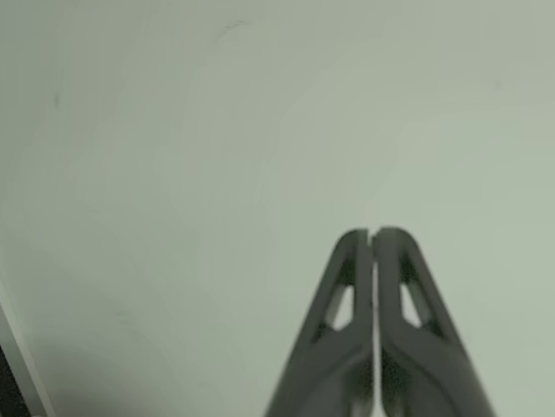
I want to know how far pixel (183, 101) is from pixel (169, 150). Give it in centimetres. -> 5.8 cm or so.
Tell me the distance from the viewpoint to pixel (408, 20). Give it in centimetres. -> Approximately 52.7 cm.
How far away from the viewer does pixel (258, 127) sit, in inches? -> It's 23.9 in away.
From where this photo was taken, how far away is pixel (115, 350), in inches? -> It's 32.0 in away.
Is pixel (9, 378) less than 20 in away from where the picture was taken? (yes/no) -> no
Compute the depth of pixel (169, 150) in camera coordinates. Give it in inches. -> Roughly 25.1 in.
